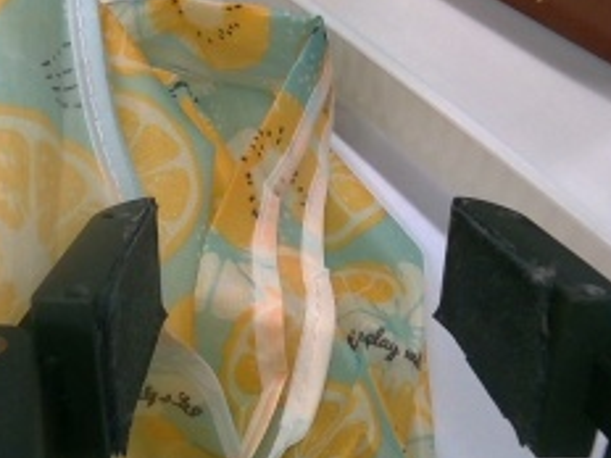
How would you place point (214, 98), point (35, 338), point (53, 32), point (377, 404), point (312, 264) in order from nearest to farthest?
point (35, 338) < point (53, 32) < point (377, 404) < point (312, 264) < point (214, 98)

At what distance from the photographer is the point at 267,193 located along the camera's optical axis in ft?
0.52

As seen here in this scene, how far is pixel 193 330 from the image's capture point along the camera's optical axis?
0.14 meters

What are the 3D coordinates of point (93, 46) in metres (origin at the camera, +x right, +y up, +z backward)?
(-0.040, 0.034, -0.105)

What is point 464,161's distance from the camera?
6.71 inches

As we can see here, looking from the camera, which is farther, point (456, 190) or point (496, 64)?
point (496, 64)

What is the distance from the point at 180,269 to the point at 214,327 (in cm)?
1.7

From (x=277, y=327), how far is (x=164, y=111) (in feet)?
0.21

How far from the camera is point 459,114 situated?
164 mm

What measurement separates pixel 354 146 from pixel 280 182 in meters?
0.06

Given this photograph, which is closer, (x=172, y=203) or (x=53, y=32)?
(x=53, y=32)

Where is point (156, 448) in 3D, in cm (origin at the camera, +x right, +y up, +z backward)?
(-3.5, -5.1, -13.2)

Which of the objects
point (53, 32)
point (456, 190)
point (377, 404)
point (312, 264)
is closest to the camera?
point (53, 32)

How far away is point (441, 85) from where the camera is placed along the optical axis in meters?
0.22

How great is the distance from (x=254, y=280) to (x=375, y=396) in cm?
3.9

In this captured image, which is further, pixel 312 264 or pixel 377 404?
pixel 312 264

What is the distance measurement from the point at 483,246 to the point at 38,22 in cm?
8.3

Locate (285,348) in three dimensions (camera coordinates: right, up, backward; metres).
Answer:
(-0.005, -0.028, -0.136)

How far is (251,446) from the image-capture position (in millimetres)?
129

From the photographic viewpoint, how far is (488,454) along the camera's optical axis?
15.3 cm

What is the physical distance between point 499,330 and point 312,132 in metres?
0.10

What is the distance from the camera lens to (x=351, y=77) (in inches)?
7.74

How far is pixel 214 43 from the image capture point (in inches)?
7.58
